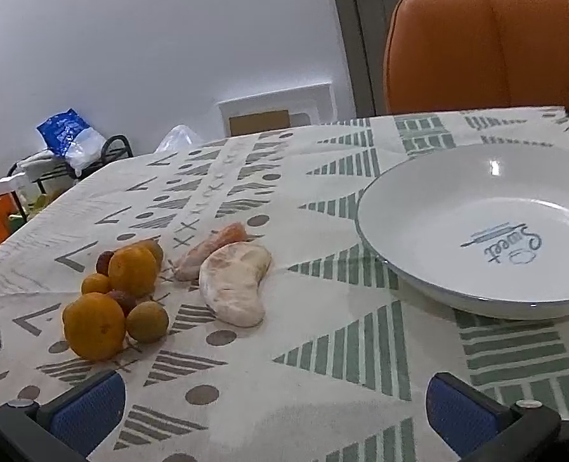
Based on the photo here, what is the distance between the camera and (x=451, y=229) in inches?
12.64

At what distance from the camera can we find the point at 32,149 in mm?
2127

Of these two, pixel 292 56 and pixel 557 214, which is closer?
pixel 557 214

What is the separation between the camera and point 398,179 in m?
0.345

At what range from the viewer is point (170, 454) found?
20.6 centimetres

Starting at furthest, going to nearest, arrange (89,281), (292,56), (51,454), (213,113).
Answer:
(213,113) > (292,56) > (89,281) > (51,454)

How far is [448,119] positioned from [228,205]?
0.977ft

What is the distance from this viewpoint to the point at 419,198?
0.342 metres

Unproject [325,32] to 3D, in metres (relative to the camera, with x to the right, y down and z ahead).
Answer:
(0.155, -0.743, 1.654)

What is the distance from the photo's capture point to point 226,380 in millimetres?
246

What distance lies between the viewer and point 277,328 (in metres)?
0.277

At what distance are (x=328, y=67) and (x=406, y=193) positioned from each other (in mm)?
1505

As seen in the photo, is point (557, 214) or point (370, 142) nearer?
point (557, 214)

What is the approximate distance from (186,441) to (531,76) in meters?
0.826

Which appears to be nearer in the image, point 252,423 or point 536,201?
point 252,423

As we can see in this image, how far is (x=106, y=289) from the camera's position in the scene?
13.37 inches

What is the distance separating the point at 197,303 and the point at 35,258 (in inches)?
8.98

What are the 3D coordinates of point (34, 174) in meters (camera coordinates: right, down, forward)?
(-1.165, -0.280, 1.992)

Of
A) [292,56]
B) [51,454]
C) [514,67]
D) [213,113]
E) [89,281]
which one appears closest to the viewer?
[51,454]

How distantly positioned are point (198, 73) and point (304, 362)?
1762mm

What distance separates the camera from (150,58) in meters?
1.816

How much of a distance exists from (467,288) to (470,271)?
0.018 meters

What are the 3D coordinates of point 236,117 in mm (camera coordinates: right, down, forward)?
(-187, -452, 1842)
